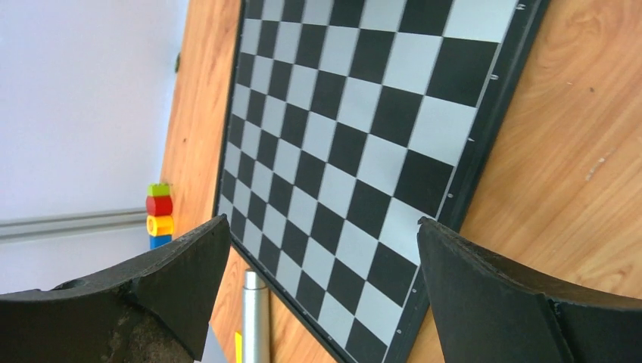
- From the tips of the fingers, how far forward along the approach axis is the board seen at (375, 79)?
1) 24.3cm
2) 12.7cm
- 2
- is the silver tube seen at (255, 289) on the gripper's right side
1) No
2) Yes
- 1
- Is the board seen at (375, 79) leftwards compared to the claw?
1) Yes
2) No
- 2
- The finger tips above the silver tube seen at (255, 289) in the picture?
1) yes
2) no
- 1
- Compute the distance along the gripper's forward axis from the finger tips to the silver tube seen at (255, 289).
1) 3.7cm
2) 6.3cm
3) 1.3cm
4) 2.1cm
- 2
